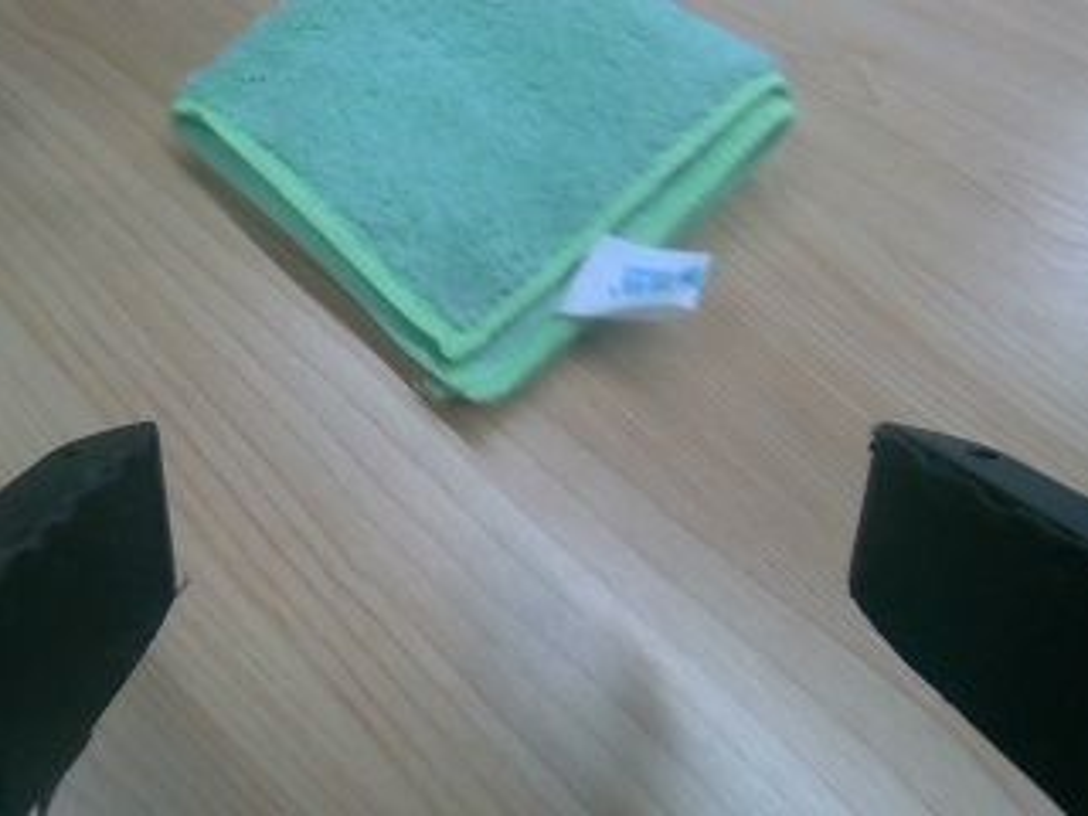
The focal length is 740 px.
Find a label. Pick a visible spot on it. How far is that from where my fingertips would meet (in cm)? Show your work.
Where the fingertips would meet: pixel (502, 450), depth ≈ 11.2 cm
Label: pixel (637, 280), depth ≈ 16.8 cm
Forward = object depth - fingertip depth = 16.8 - 11.2 = 5.6 cm
Right of the fingertips ≈ 3.5 cm
Down from the fingertips ≈ -3.5 cm
Total distance = √(forward² + right² + down²) = √(5.6² + 3.5² + (-3.5)²) = 7.5 cm
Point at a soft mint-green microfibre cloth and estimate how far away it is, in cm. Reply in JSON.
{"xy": [453, 134], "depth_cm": 18.9}
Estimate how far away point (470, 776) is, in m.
0.140
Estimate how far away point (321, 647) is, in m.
0.151
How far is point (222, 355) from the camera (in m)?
0.185
